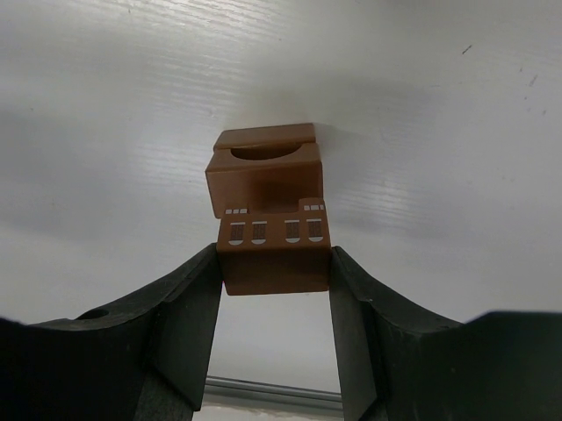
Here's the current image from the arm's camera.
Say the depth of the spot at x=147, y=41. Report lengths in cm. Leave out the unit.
19.8

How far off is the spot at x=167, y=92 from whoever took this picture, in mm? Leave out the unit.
213

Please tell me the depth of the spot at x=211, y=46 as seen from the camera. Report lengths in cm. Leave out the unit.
19.9

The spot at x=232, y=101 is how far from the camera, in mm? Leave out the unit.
215

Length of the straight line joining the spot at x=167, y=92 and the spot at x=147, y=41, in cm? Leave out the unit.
3.0

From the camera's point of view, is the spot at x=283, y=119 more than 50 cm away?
No.

